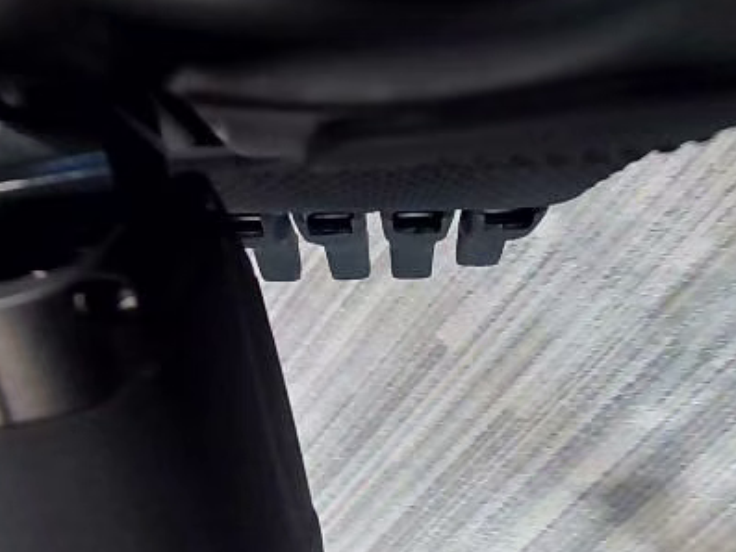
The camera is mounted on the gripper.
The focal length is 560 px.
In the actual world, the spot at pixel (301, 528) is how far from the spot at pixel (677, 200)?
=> 56.4 centimeters
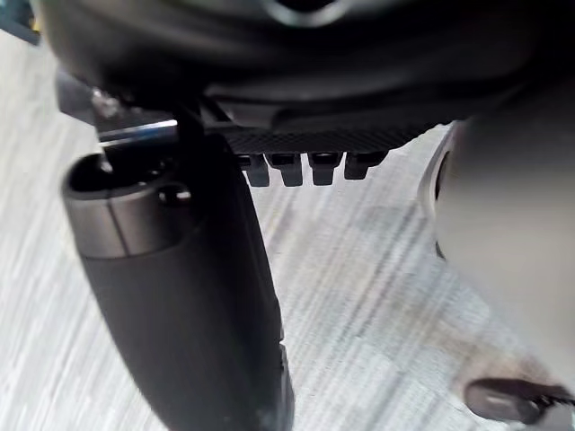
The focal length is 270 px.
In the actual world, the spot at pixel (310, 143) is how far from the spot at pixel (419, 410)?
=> 61.7 centimeters
